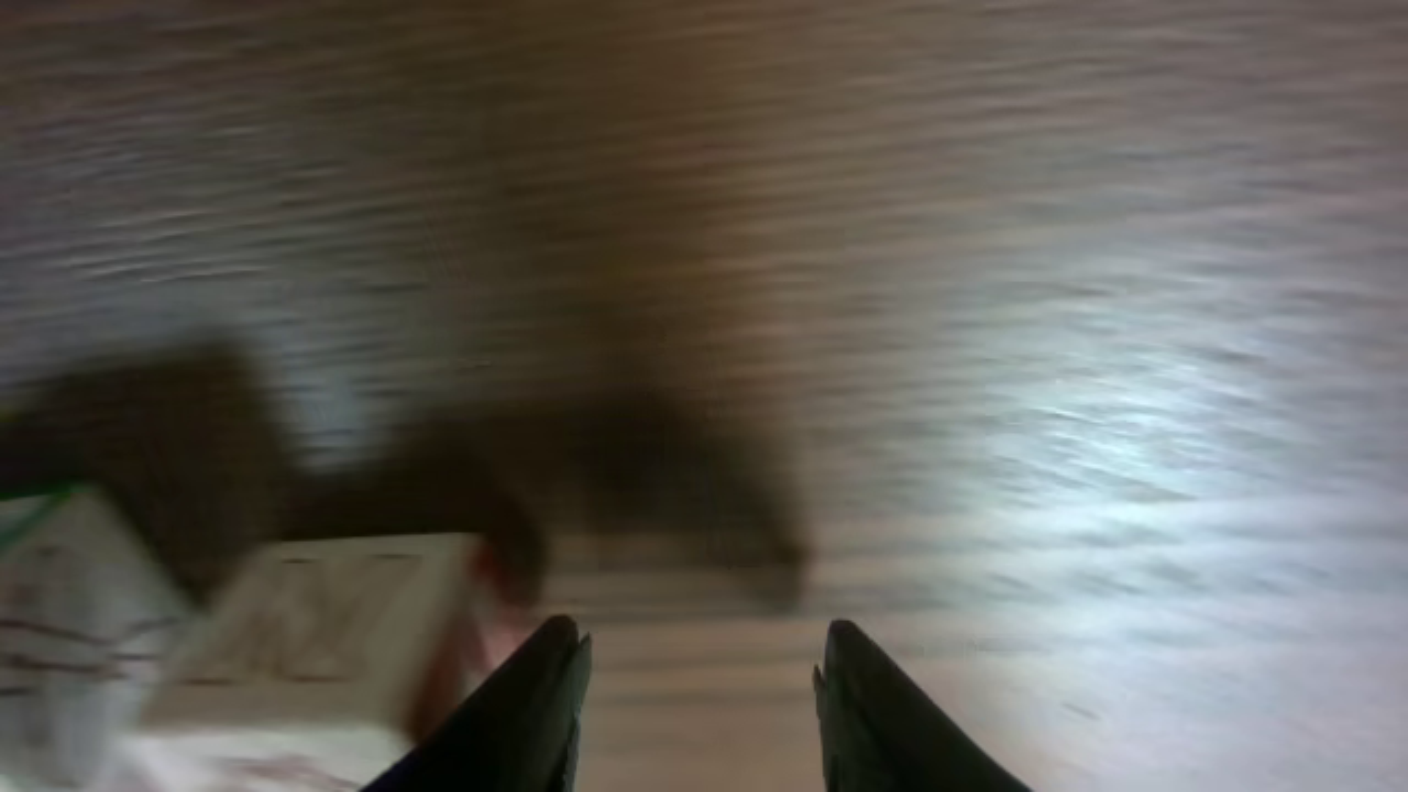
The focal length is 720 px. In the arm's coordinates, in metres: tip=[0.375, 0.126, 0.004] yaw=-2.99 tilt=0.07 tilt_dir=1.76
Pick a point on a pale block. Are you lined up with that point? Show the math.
Pale block: at (333, 628)
Spot straight below the gripper: (696, 582)
Offset right in the picture: about -0.043 m
Offset up in the picture: about 0.012 m, ignoring height (the point only appears below the landing spot because of the viewpoint)
Picture right, in the arm's axes = (cos(yaw), sin(yaw)) = (cos(-2.99), sin(-2.99)) = (-0.989, -0.151)
Picture up, in the arm's axes = (-sin(yaw), cos(yaw)) = (0.151, -0.989)
Move = offset right * picture right + offset up * picture up = -0.043 * (-0.989, -0.151) + 0.012 * (0.151, -0.989) = (0.044, -0.005) m
New position = tip + move = (0.375, 0.126) + (0.044, -0.005) = (0.419, 0.121) m
Distance to move = sqrt(0.044^2 + (-0.005)^2) = 0.044 m
Lined up (within 0.02 m)? 0.044 >= 0.02, so no
